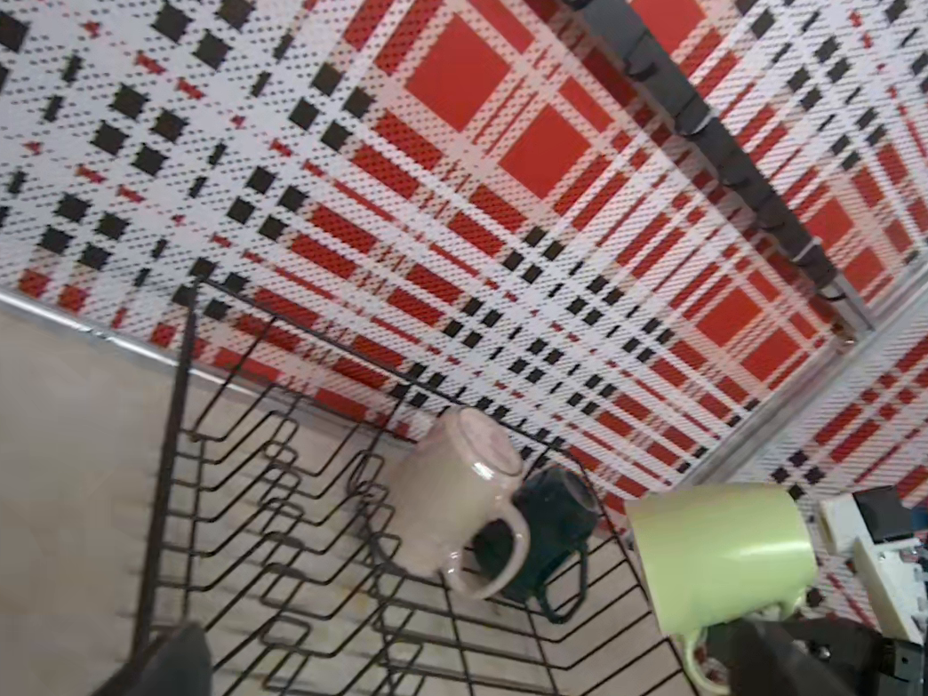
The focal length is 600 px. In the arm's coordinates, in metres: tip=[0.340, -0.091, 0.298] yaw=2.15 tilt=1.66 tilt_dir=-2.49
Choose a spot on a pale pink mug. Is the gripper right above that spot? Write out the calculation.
Pale pink mug: pixel (452, 500)
Where the gripper would land: below the picture
Offset right in the picture ≈ 0.125 m
Offset up in the picture ≈ 0.333 m
Picture right, in the arm's axes = (cos(yaw), sin(yaw)) = (cos(2.15), sin(2.15)) = (-0.547, 0.837)
Picture up, in the arm's axes = (-sin(yaw), cos(yaw)) = (-0.837, -0.547)
Move = offset right × picture right + offset up × picture up = 0.125 × (-0.547, 0.837) + 0.333 × (-0.837, -0.547) = (-0.347, -0.078) m
Goal = tip + move = (0.340, -0.091) + (-0.347, -0.078) = (-0.007, -0.169) m
Distance to move = √((-0.347)² + (-0.078)²) = 0.356 m
Lined up (within 0.02 m)? 0.356 ≥ 0.02, so no
